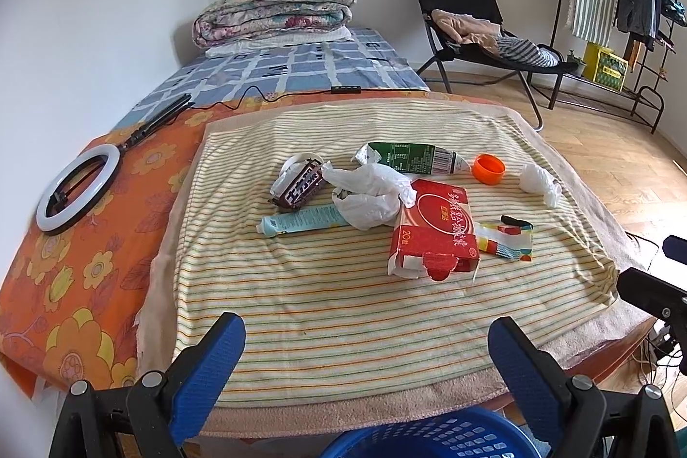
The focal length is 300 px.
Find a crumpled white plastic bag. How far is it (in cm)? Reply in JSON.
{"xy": [370, 194], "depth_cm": 30.6}
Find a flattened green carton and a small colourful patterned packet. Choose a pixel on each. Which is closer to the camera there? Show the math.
Flattened green carton: pixel (411, 158), depth ≈ 34.6 cm
Small colourful patterned packet: pixel (505, 241), depth ≈ 31.3 cm
Comparison: 31.3 < 34.6
Closer to the camera: small colourful patterned packet
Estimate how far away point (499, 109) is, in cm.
58.3
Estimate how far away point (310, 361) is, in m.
0.233
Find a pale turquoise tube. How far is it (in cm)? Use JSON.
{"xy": [300, 220], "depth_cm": 32.3}
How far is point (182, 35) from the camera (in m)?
1.029
